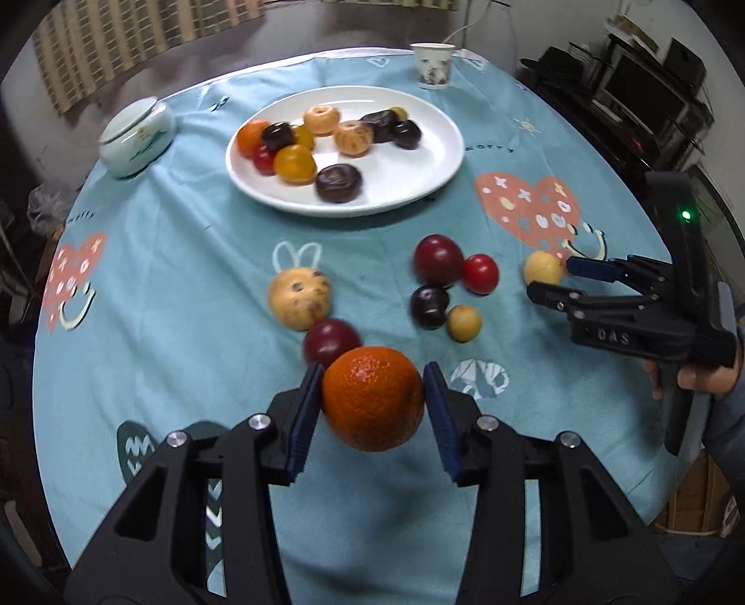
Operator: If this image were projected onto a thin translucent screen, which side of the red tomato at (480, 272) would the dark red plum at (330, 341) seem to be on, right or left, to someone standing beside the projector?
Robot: Left.
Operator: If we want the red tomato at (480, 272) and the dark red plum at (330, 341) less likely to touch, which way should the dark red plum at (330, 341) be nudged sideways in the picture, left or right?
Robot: Left.
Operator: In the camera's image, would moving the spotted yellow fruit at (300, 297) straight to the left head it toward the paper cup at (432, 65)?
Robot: No.
